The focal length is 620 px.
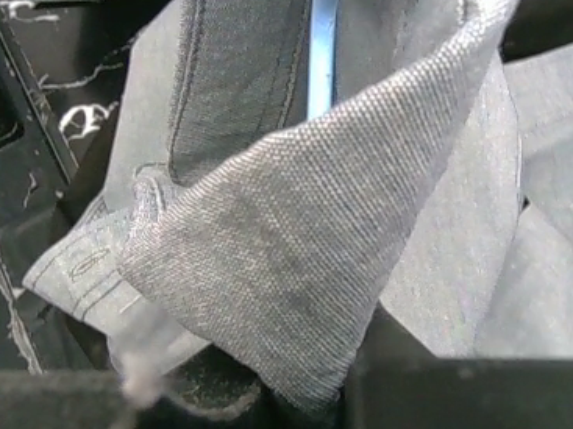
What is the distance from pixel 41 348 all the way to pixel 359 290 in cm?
38.9

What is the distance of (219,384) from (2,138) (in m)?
0.454

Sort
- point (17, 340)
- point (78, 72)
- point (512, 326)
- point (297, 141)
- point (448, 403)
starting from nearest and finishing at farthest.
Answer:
point (448, 403) < point (297, 141) < point (512, 326) < point (17, 340) < point (78, 72)

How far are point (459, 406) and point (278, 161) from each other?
1.57 inches

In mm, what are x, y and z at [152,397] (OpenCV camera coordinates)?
(-7, 10, 35)

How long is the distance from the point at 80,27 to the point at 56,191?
0.465ft

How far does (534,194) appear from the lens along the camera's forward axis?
1.268 ft

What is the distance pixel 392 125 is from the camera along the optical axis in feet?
0.224

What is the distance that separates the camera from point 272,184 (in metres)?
0.069

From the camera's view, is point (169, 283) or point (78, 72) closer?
point (169, 283)

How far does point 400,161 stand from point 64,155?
17.25 inches

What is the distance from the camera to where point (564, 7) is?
0.438 meters

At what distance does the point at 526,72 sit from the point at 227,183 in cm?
39.8

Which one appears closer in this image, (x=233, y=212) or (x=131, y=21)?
(x=233, y=212)

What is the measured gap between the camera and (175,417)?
0.034 m

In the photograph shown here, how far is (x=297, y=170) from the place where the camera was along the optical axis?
0.222ft

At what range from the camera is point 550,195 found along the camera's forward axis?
1.257 ft

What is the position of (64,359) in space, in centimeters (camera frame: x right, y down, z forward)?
(-14.1, 9.3, 41.3)

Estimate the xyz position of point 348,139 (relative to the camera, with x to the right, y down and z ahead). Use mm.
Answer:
(7, -8, 67)

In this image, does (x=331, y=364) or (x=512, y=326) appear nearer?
(x=331, y=364)

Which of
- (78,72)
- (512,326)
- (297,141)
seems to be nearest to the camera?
(297,141)

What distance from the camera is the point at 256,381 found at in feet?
0.251

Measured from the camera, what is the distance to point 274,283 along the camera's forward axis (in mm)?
73
